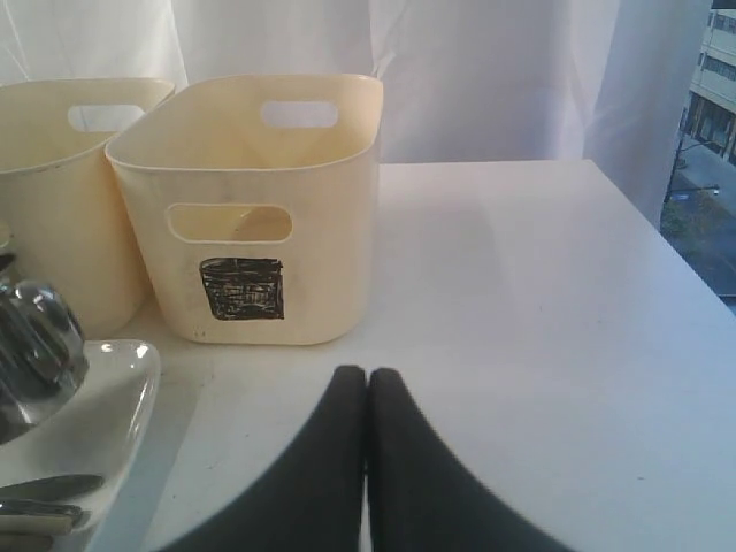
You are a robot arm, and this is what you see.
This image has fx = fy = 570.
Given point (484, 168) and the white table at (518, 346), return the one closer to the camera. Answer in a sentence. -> The white table at (518, 346) is nearer the lens.
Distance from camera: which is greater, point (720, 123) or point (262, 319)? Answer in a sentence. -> That would be point (720, 123).
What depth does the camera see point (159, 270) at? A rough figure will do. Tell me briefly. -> Roughly 38 cm from the viewpoint.
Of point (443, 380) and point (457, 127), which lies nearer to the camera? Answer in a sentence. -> Point (443, 380) is the nearer one.
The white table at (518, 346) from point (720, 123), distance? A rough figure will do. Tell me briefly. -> 253 cm or so.
